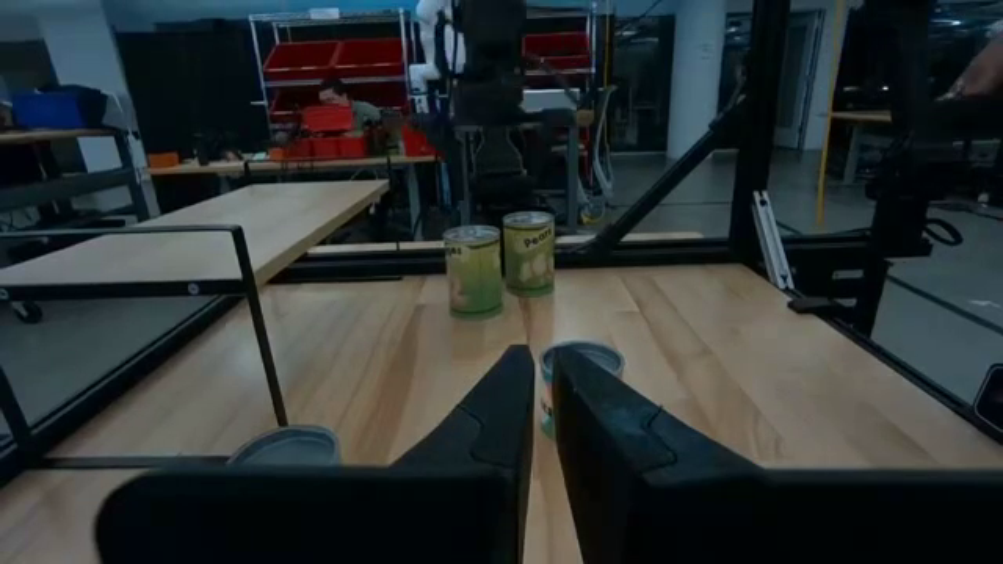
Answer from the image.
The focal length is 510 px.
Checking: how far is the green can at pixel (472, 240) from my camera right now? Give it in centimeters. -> Its depth is about 58.1 cm.
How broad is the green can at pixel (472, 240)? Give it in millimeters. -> Looks like 63 mm.
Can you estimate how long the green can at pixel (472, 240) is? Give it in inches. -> My estimate is 4.3 in.
